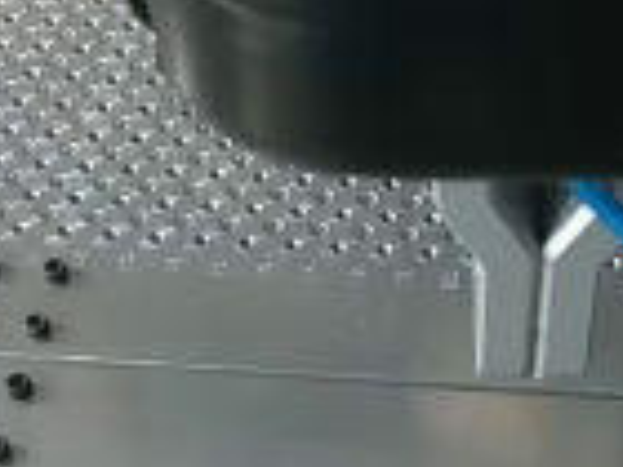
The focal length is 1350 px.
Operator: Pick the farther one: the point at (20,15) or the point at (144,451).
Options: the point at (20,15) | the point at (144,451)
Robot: the point at (20,15)
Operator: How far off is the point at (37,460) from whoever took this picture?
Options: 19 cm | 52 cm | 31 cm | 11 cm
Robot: 52 cm
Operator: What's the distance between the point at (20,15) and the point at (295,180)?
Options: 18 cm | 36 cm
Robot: 18 cm
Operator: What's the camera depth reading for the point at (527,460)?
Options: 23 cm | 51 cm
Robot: 51 cm
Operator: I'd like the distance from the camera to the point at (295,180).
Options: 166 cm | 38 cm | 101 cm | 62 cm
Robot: 62 cm
